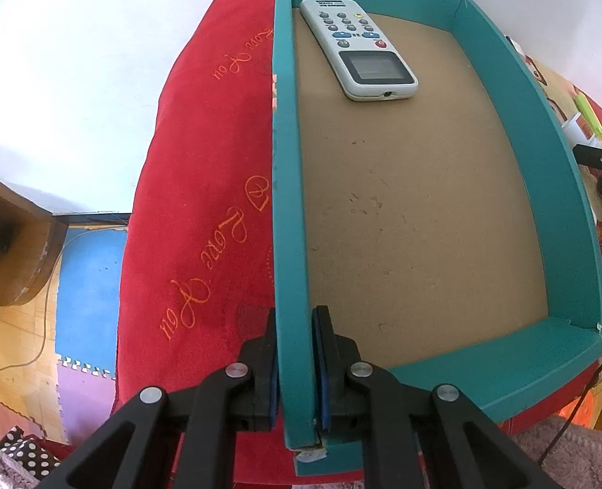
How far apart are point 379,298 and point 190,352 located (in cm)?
9.9

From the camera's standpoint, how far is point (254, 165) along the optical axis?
0.153 metres

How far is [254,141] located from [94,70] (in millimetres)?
354

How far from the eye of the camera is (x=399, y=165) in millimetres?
157

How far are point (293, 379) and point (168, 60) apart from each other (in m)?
0.403

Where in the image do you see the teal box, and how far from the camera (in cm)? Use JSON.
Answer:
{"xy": [516, 173], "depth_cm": 16.6}

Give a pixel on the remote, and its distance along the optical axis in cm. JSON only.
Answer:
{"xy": [357, 49], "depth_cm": 16.5}

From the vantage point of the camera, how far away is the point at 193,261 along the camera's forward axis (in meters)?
0.139

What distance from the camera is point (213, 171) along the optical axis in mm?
151

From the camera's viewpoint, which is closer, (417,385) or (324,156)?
(417,385)

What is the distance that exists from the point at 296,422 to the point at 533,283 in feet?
0.580

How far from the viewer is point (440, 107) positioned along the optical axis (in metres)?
0.174

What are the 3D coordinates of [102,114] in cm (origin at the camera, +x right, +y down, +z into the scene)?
(-35.0, -22.9, 37.2)

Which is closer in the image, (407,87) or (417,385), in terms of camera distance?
(417,385)

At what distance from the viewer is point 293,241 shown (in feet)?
0.293

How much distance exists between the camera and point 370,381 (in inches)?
2.86

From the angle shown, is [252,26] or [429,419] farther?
[252,26]

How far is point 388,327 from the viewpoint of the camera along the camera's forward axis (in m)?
0.134

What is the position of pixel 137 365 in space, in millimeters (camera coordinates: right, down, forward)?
(-87, 65, 123)
